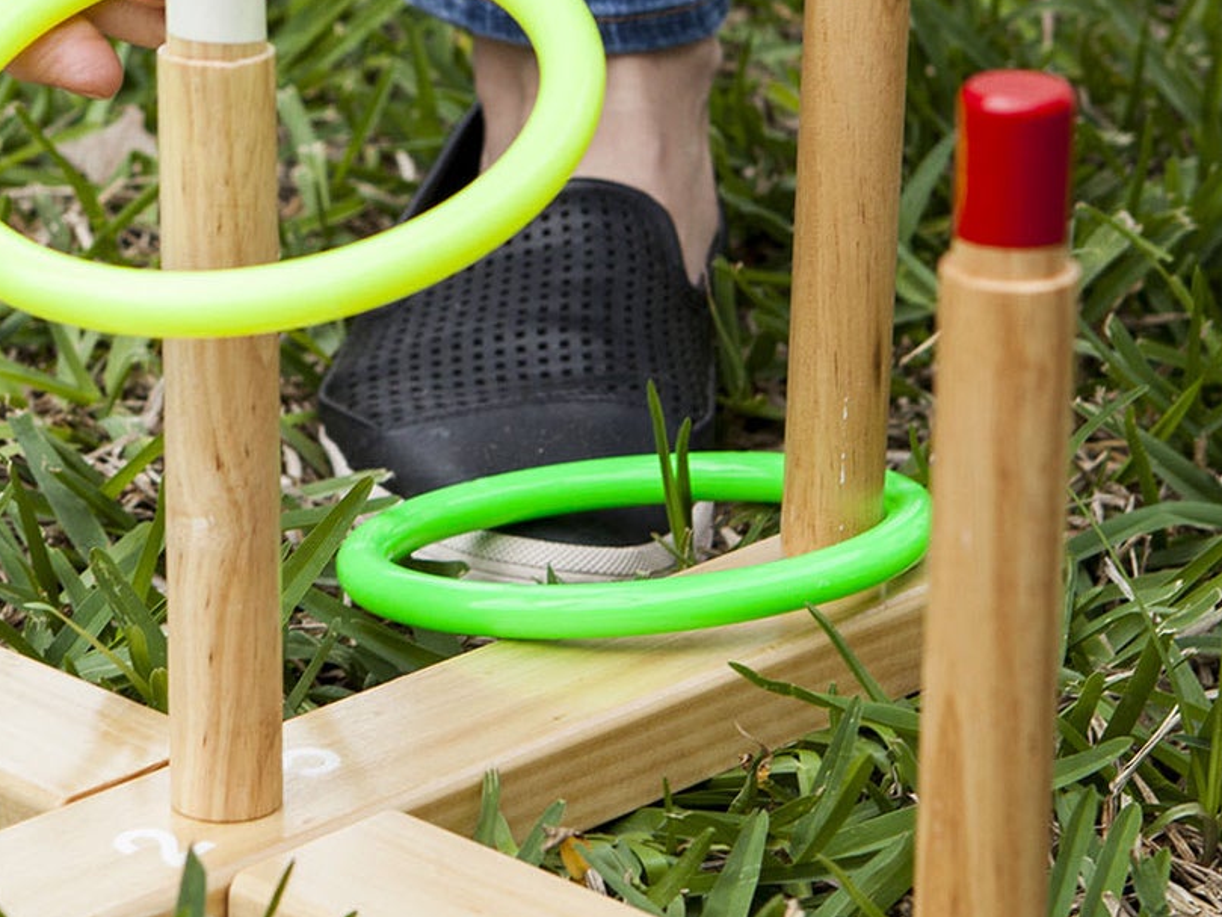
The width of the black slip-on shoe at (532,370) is 10.2 centimeters.
